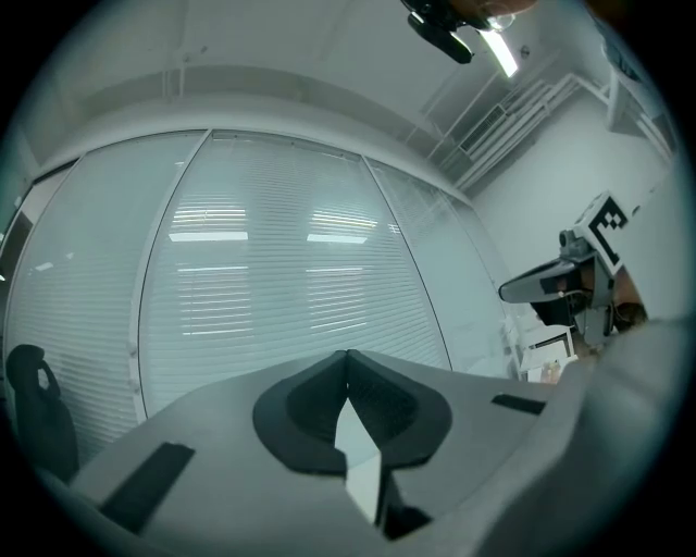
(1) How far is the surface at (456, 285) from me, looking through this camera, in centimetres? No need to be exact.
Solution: 92 centimetres
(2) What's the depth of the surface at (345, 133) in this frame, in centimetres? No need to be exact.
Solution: 129 centimetres
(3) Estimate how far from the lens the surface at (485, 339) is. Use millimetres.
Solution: 849 millimetres
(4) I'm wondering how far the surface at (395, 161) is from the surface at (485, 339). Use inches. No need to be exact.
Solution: 69 inches
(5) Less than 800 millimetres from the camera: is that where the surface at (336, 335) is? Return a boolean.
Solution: true
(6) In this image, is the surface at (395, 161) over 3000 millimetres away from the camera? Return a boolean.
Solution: false
